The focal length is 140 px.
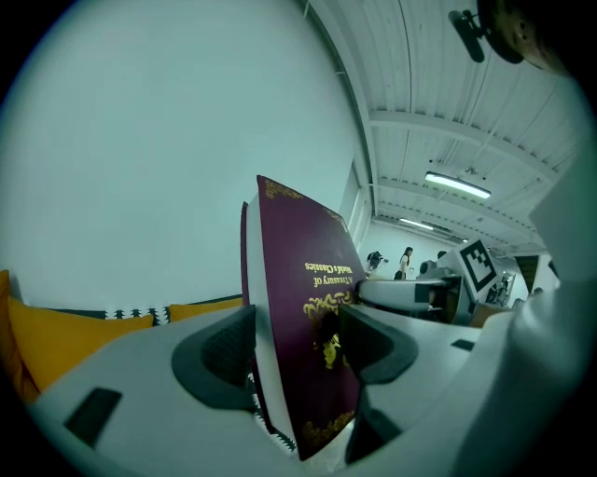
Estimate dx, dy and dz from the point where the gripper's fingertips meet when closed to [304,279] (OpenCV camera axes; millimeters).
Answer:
(-1, -18, 6)

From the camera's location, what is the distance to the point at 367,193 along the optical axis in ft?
10.866

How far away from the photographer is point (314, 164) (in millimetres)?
1024

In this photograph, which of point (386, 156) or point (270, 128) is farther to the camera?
point (386, 156)

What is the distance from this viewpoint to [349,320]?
0.317ft

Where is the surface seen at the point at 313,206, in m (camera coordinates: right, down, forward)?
(0.020, -0.037, 0.161)

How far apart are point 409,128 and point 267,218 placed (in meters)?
2.143

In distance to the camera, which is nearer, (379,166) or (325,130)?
(325,130)

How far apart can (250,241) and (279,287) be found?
47mm

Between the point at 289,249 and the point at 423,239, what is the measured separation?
649.2 cm

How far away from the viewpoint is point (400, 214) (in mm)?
4194

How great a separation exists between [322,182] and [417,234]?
5576 millimetres

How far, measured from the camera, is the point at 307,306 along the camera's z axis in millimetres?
108

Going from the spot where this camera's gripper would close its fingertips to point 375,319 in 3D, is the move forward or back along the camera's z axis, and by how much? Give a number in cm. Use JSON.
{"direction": "back", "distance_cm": 3.1}

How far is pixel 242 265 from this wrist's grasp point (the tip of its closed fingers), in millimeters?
64

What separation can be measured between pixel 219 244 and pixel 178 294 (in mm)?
291

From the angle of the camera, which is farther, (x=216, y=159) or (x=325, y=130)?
(x=325, y=130)

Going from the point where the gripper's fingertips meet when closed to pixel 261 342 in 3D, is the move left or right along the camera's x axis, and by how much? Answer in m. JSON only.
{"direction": "left", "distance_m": 0.035}

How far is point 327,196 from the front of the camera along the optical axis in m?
1.377

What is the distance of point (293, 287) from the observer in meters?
0.108

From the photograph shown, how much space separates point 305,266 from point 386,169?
3.373m

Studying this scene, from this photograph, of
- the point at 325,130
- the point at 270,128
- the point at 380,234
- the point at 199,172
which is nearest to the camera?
the point at 199,172

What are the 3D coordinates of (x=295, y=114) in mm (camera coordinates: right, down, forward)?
(-8, -765, 697)

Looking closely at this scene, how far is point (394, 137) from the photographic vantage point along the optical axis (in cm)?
159.2

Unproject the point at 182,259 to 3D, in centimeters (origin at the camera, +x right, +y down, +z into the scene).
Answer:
(-45.5, 8.5, 46.8)

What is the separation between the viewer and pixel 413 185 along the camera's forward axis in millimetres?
2505

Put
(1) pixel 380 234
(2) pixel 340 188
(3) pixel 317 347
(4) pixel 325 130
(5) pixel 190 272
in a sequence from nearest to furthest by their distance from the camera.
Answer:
1. (3) pixel 317 347
2. (5) pixel 190 272
3. (4) pixel 325 130
4. (2) pixel 340 188
5. (1) pixel 380 234
